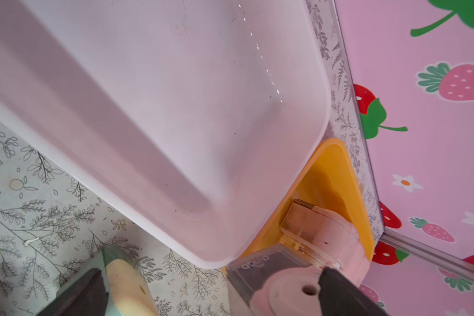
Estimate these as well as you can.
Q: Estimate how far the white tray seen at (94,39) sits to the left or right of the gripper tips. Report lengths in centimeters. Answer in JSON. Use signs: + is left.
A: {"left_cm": 11}
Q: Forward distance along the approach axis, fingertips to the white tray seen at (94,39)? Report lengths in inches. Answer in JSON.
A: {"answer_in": 6}
